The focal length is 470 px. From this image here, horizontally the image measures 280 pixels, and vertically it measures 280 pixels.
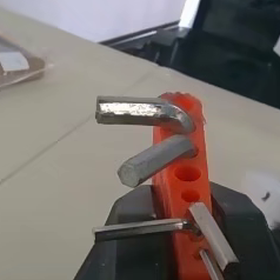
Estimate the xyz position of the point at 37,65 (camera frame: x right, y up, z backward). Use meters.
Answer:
(-0.133, 0.097, -0.609)

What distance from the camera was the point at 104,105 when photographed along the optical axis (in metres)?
0.081

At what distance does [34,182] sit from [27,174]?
0.014 m

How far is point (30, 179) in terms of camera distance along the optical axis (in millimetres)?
423

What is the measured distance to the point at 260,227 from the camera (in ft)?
0.240

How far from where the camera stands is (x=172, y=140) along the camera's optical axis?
0.080 metres

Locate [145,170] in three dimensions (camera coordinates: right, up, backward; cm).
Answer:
(0.1, -0.5, -7.9)

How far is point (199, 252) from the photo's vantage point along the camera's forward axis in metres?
0.070

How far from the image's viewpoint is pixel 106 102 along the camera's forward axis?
0.082 meters

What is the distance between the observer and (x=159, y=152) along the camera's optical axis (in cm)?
8.0

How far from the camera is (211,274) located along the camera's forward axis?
0.066m

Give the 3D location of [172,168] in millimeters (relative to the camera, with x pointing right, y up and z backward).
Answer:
(6, -5, -80)

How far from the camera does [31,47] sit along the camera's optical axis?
71.0 centimetres
